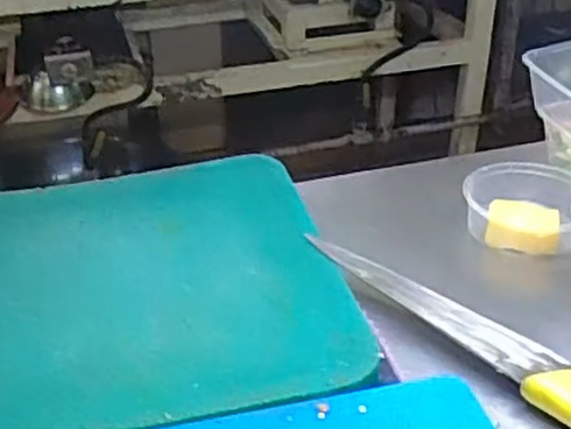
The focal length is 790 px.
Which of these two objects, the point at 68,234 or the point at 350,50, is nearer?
the point at 68,234

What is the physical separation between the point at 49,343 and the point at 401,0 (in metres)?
1.466

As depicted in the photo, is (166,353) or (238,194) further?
(238,194)

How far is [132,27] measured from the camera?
2.125 m

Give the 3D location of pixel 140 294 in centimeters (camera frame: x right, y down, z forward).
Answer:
(-12.0, 6.6, 64.1)

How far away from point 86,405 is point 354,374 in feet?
0.616

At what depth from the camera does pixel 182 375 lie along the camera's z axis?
55.3cm

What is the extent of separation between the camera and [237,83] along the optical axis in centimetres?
186.3

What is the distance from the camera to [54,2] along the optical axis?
5.254 feet

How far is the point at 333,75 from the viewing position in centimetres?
189.0

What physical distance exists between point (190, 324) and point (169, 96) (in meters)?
1.264

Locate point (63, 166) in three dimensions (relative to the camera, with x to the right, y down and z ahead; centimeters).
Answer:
(-65.3, -14.2, 228.3)

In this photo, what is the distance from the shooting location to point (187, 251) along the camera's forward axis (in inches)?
26.96

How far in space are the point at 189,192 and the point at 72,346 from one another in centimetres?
22.6

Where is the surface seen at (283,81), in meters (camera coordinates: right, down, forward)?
(-0.006, -0.316, 1.889)

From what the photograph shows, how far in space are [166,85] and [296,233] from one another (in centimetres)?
115.6

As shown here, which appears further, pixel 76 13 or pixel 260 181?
pixel 76 13

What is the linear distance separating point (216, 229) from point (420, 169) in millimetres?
253

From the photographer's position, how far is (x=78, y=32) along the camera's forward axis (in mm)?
1671

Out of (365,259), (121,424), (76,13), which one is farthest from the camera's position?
(76,13)

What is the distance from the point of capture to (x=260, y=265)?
0.658 m

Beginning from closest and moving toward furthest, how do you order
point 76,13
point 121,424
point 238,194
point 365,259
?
point 121,424 < point 365,259 < point 238,194 < point 76,13

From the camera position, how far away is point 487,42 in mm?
1960
